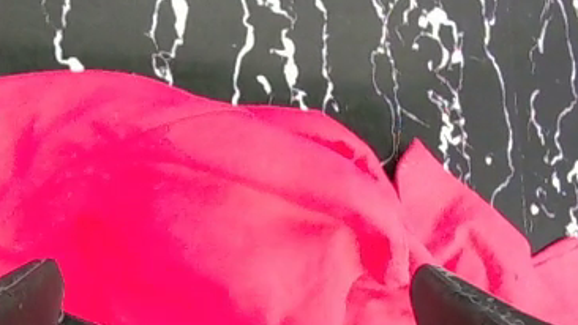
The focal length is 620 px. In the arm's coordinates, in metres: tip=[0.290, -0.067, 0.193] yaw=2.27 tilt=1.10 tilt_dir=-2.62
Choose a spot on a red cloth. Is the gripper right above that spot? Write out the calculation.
Red cloth: pixel (243, 239)
Going straight down, the gripper lands at: (128, 301)
Gap right in the picture ≈ 0.048 m
Gap up in the picture ≈ 0.029 m
Picture right, in the arm's axes = (cos(yaw), sin(yaw)) = (cos(2.27), sin(2.27)) = (-0.644, 0.765)
Picture up, in the arm's axes = (-sin(yaw), cos(yaw)) = (-0.765, -0.644)
Move = gap right · picture right + gap up · picture up = 0.048 · (-0.644, 0.765) + 0.029 · (-0.765, -0.644) = (-0.053, 0.018) m
Target = tip + move = (0.290, -0.067) + (-0.053, 0.018) = (0.237, -0.049) m
Length of the move = √((-0.053)² + 0.018²) = 0.056 m
Lined up (within 0.02 m)? 0.056 ≥ 0.02, so no
